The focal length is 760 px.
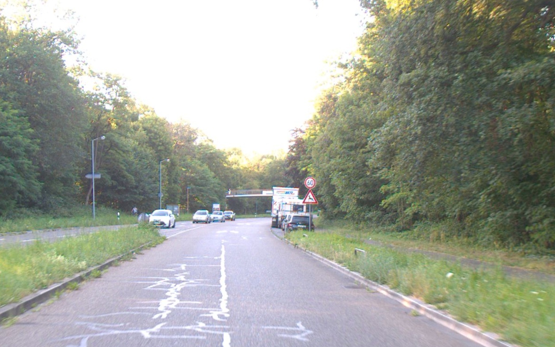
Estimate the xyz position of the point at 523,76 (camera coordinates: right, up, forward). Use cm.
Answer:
(529, 199, 1662)

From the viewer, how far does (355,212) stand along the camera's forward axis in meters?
57.6

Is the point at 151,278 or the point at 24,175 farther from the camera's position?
the point at 24,175

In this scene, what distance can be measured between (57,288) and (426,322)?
6592mm

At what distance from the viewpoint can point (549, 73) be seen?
17431 mm

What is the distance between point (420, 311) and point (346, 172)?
3972 cm

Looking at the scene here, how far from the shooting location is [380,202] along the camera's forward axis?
52.3 m

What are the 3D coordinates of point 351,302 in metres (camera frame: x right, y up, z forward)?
(1.28, -2.13, 13.12)

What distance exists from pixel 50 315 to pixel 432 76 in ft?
33.9

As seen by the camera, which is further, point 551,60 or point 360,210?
point 360,210

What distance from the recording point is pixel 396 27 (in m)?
20.9

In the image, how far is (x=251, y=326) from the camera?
33.8ft

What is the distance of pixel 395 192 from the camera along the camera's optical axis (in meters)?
46.5

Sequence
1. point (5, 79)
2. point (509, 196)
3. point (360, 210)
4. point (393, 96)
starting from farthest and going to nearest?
point (5, 79), point (360, 210), point (509, 196), point (393, 96)

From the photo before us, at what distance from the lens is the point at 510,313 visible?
9448mm

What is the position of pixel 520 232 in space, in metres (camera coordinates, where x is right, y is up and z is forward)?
(8.76, -2.02, 27.64)

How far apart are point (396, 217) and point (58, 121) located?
34.3 metres

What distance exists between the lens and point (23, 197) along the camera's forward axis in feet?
215

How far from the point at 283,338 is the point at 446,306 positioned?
3.25m

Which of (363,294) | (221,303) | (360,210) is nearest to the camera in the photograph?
(221,303)

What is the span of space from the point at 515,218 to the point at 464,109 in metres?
8.32

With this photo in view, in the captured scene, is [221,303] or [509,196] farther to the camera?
[509,196]

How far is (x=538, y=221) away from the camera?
24546mm
